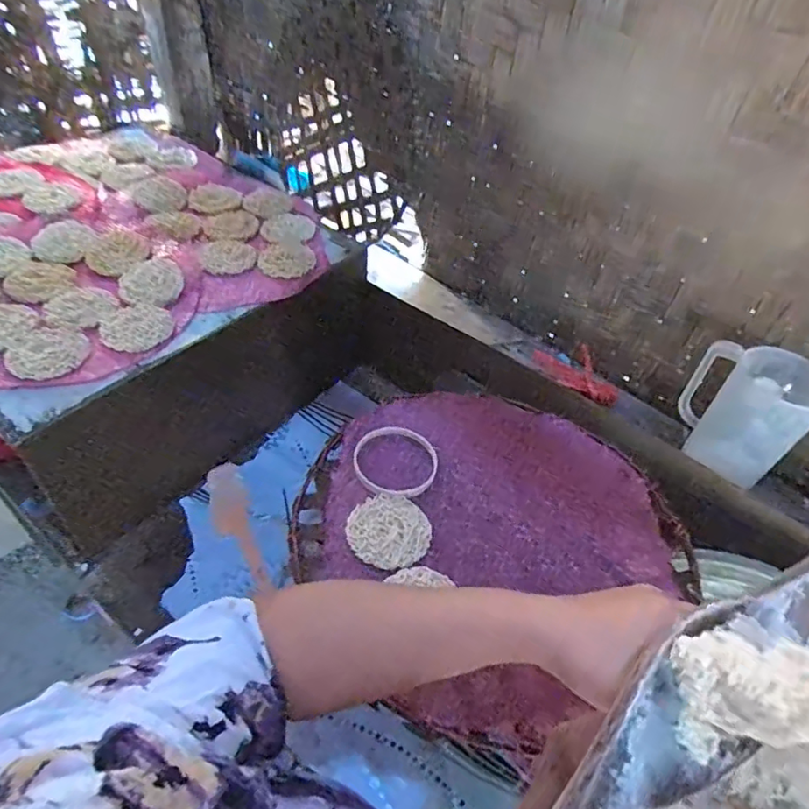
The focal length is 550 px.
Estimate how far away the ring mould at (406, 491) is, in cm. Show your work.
Endpoints: (352, 462), (438, 462)
Actual size ≈ 9.2 cm
Apparent size = 438 - 352 = 86 px
Distance = focal length * actual size / apparent size = 550 * 9.2 / 86 = 58.8 cm
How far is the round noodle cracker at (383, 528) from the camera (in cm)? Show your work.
Endpoints: (344, 532), (432, 532)
Actual size ≈ 8.5 cm
Apparent size = 432 - 344 = 88 px
Distance = focal length * actual size / apparent size = 550 * 8.5 / 88 = 53.1 cm
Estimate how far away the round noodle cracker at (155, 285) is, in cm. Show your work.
Endpoints: (117, 282), (185, 282)
Actual size ≈ 8.7 cm
Apparent size = 185 - 117 = 68 px
Distance = focal length * actual size / apparent size = 550 * 8.7 / 68 = 70.4 cm
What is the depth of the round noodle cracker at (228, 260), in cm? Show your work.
Endpoints: (199, 257), (257, 257)
Actual size ≈ 8.3 cm
Apparent size = 257 - 199 = 58 px
Distance = focal length * actual size / apparent size = 550 * 8.3 / 58 = 78.7 cm
